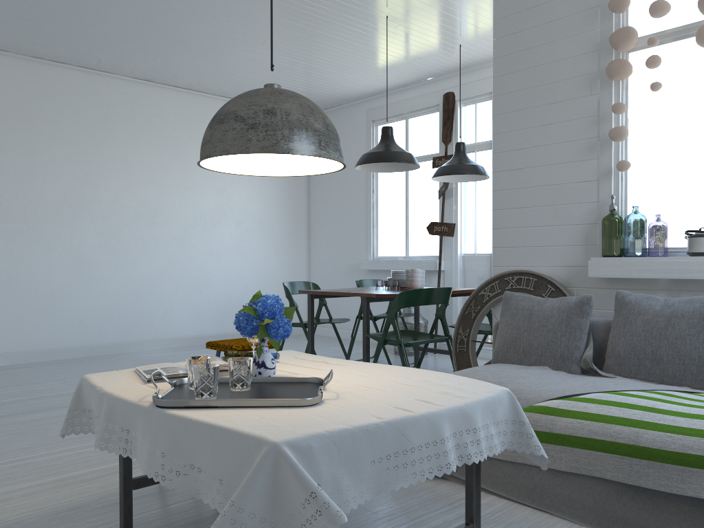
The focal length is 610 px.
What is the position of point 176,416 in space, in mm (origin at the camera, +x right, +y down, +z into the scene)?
(-561, 453, 1947)

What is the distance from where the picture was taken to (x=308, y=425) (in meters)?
1.80

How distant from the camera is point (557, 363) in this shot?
366cm

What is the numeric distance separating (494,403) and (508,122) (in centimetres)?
302

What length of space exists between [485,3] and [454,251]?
10.3 feet

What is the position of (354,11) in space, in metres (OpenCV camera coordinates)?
(0.02, -2.60, 6.01)

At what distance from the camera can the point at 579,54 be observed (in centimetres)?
427

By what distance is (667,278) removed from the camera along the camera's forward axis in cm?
370

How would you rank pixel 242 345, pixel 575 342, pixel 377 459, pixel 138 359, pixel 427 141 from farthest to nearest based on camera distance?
pixel 427 141 > pixel 138 359 > pixel 242 345 > pixel 575 342 > pixel 377 459

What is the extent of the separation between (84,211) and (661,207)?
6.63m

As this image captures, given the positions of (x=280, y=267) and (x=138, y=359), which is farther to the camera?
(x=280, y=267)

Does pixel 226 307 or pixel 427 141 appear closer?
pixel 427 141

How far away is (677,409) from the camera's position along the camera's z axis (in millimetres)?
2736

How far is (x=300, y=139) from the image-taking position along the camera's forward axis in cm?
224

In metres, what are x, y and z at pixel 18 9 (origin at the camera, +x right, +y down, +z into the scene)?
(-3.26, -2.59, 5.96)

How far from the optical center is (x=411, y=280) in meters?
5.84

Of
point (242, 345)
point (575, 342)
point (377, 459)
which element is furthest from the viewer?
point (242, 345)

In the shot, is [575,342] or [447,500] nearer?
[447,500]

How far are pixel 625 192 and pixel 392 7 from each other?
10.1 feet

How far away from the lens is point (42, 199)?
7.43m

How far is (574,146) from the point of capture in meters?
4.31

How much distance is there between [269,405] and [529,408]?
5.13 ft

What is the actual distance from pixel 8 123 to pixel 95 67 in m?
1.28
